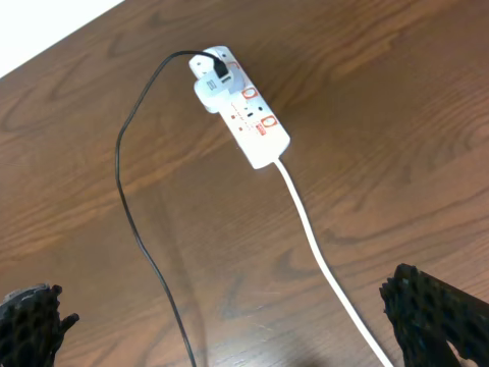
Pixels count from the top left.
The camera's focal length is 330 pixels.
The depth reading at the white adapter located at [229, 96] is forty-seven centimetres.
